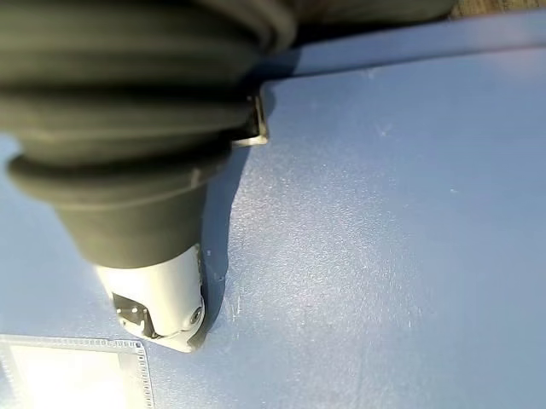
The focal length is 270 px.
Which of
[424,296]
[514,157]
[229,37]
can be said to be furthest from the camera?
[424,296]

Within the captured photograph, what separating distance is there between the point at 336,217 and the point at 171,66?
7.3 cm

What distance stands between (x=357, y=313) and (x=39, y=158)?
0.123 meters

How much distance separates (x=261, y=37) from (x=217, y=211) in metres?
0.061

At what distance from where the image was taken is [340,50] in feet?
0.278

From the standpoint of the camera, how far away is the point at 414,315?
11.5 centimetres

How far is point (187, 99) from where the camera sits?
65mm

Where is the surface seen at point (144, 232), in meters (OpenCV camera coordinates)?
(-0.034, 0.004, 0.080)

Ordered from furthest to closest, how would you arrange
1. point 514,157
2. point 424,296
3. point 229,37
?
point 424,296
point 514,157
point 229,37

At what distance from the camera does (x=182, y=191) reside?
3.06 inches

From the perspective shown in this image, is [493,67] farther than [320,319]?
No

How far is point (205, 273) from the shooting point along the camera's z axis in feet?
0.387

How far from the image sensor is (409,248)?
10.4cm

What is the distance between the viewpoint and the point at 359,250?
10.6 cm

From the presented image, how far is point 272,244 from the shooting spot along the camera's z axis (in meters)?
0.109

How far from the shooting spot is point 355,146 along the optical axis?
0.307 ft

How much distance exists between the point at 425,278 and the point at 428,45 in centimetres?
8.3

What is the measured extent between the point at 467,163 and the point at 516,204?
22 millimetres

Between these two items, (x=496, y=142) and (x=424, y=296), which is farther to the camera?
(x=424, y=296)

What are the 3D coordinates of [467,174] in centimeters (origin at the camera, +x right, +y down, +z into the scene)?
(7.0, -1.5, 9.0)

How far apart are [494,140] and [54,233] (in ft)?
0.598

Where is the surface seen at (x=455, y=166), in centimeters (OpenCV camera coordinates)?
(6.5, -1.8, 9.0)

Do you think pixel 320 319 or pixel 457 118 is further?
pixel 320 319
